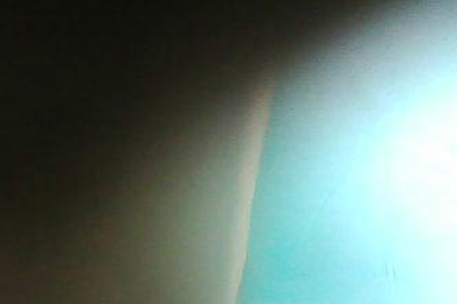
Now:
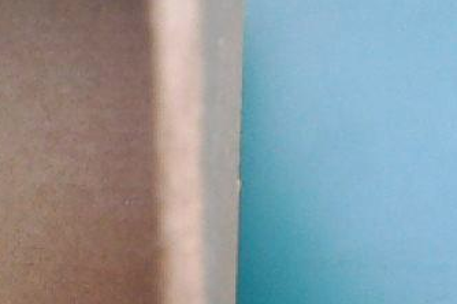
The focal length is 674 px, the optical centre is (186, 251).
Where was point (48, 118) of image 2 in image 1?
out of view
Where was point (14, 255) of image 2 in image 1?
out of view
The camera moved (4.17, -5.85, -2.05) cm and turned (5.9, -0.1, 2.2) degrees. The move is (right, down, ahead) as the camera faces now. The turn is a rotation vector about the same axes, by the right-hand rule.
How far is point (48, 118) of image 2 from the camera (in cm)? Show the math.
Match in image 1: out of view, so can't triangulate
Depth by eye ≈ 16.3 cm
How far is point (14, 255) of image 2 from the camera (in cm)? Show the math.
Match in image 1: out of view, so can't triangulate
Depth by eye ≈ 16.9 cm
